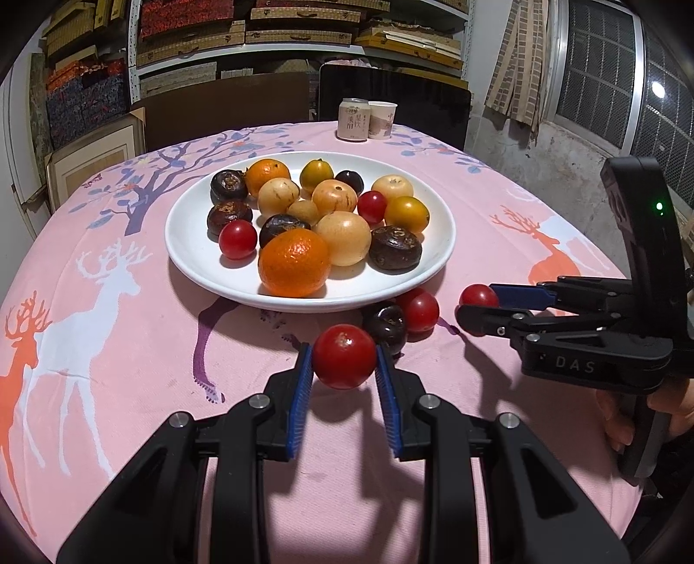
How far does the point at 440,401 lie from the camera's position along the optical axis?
3.02 inches

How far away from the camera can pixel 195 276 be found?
142 millimetres

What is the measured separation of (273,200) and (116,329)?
166 millimetres

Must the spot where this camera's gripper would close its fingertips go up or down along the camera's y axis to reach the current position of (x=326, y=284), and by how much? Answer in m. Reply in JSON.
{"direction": "up", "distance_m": 0.036}

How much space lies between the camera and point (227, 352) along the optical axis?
14.9cm

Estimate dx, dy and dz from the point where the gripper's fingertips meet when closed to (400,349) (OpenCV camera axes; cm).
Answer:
(3.4, 0.2, 1.9)

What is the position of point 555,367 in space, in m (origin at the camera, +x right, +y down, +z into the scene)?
(0.096, 0.037, 0.088)

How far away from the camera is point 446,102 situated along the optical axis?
125.6 cm

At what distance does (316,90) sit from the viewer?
1108mm

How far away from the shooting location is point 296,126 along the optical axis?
21.52 inches

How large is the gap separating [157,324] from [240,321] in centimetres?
6.5

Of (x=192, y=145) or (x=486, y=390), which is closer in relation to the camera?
(x=486, y=390)

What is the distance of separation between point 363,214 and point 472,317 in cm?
13.5

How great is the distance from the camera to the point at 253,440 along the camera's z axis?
0.202ft

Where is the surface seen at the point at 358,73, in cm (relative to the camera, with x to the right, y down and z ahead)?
(7.4, -104.0, 100.5)

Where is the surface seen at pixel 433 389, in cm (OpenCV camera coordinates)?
(5.4, 6.2, 14.4)

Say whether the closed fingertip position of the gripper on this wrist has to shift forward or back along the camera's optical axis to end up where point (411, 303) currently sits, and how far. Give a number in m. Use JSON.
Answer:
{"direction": "forward", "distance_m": 0.032}

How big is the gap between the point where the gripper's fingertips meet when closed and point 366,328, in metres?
0.026

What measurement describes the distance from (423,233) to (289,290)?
5.63 inches

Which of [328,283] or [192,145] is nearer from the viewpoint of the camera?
[328,283]

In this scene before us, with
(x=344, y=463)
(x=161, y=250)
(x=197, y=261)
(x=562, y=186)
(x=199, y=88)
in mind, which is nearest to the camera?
(x=344, y=463)

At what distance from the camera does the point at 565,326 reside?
0.102 m

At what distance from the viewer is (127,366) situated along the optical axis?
0.127 meters

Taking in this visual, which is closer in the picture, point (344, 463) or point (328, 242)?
point (344, 463)

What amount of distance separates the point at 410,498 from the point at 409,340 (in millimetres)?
99

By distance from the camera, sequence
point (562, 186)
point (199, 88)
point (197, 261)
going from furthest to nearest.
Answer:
point (562, 186), point (199, 88), point (197, 261)

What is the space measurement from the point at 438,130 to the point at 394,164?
1.339 m
